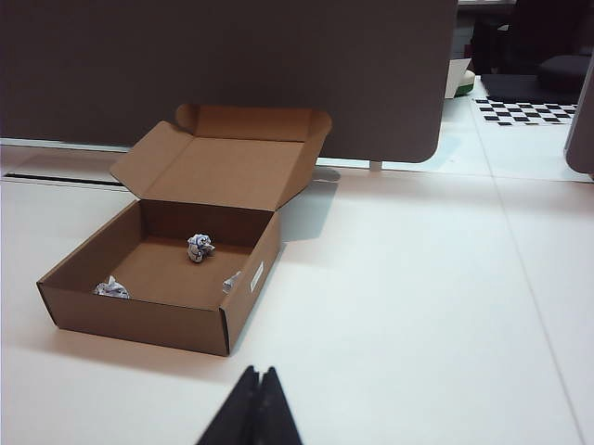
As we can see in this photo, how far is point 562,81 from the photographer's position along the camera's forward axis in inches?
42.34

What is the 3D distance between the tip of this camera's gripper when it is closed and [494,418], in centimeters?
34.0

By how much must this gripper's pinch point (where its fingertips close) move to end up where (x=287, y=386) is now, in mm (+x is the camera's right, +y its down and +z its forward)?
(-5, 116, 297)

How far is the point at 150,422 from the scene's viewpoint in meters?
0.367

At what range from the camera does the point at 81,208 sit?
0.692 metres

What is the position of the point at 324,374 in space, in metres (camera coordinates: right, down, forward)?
(0.021, 0.146, 0.402)

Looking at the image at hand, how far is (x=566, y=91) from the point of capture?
42.54 inches

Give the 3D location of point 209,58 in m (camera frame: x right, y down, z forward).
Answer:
(-0.159, -0.278, 0.724)

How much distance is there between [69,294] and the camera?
1.388 ft

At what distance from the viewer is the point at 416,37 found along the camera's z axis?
635mm

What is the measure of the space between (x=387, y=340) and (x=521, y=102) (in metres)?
0.894

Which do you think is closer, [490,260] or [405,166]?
[490,260]

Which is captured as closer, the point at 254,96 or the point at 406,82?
the point at 406,82

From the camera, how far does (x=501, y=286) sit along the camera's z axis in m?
0.499

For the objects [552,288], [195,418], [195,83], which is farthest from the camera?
[195,83]

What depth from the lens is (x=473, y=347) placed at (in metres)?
0.425

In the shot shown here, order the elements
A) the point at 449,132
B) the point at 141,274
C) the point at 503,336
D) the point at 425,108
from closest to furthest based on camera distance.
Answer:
the point at 503,336, the point at 141,274, the point at 425,108, the point at 449,132

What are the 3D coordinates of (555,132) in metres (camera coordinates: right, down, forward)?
(0.536, -0.189, 0.898)

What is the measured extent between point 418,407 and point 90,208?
0.580 m

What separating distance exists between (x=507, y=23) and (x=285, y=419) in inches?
139.94

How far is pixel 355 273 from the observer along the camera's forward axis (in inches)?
20.72

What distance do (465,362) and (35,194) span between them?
2.376ft

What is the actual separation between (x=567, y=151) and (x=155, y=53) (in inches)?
28.01

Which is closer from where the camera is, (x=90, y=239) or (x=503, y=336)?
(x=503, y=336)

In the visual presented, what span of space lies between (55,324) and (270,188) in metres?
0.304

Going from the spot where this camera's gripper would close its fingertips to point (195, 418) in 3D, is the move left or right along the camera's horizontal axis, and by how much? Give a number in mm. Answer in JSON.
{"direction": "left", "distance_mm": 84}

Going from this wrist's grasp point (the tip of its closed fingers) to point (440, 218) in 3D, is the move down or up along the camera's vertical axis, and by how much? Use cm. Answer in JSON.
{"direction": "up", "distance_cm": 4.1}
